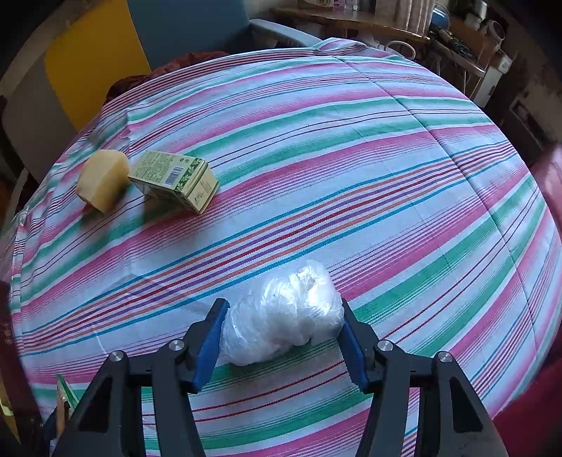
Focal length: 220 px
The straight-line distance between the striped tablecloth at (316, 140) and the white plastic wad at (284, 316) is 0.15 m.
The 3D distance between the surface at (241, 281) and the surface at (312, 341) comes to 0.06 m.
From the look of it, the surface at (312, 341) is 0.10 m from the camera.
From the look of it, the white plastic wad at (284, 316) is 0.10 m from the camera.
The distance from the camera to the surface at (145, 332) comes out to 0.12 m.
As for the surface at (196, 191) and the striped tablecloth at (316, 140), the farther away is the striped tablecloth at (316, 140).
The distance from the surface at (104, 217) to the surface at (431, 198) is 0.30 m.
